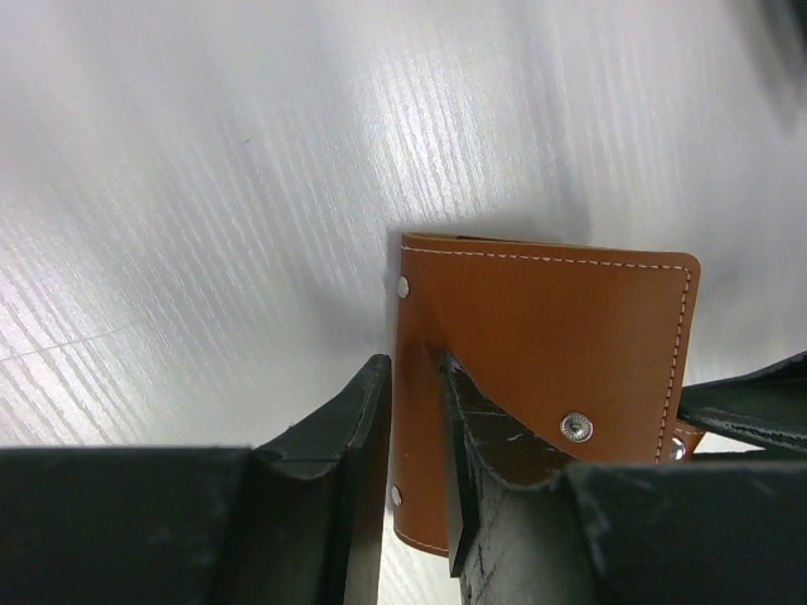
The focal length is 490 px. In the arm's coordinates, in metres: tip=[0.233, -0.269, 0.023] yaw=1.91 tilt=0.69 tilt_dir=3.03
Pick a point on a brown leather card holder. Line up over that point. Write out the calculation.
Brown leather card holder: pixel (561, 330)
Going straight down, the gripper lands at: (411, 365)
Error right in the picture ≈ 0.036 m
Error up in the picture ≈ 0.014 m
Picture right, in the arm's axes = (cos(yaw), sin(yaw)) = (cos(1.91), sin(1.91)) = (-0.333, 0.943)
Picture up, in the arm's axes = (-sin(yaw), cos(yaw)) = (-0.943, -0.333)
Move = error right × picture right + error up × picture up = 0.036 × (-0.333, 0.943) + 0.014 × (-0.943, -0.333) = (-0.025, 0.029) m
Goal = tip + move = (0.233, -0.269) + (-0.025, 0.029) = (0.208, -0.240) m
Length of the move = √((-0.025)² + 0.029²) = 0.038 m
Lined up before moving (within 0.02 m)? 0.038 ≥ 0.02, so no
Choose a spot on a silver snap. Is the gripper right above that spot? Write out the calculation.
Silver snap: pixel (575, 425)
Going straight down, the gripper lands at: (411, 365)
Error right in the picture ≈ 0.040 m
Error up in the picture ≈ -0.014 m
Picture right, in the arm's axes = (cos(yaw), sin(yaw)) = (cos(1.91), sin(1.91)) = (-0.333, 0.943)
Picture up, in the arm's axes = (-sin(yaw), cos(yaw)) = (-0.943, -0.333)
Move = error right × picture right + error up × picture up = 0.040 × (-0.333, 0.943) + (-0.014) × (-0.943, -0.333) = (0.000, 0.042) m
Goal = tip + move = (0.233, -0.269) + (0.000, 0.042) = (0.233, -0.227) m
Length of the move = √(0.000² + 0.042²) = 0.042 m
Lined up (within 0.02 m)? 0.042 ≥ 0.02, so no
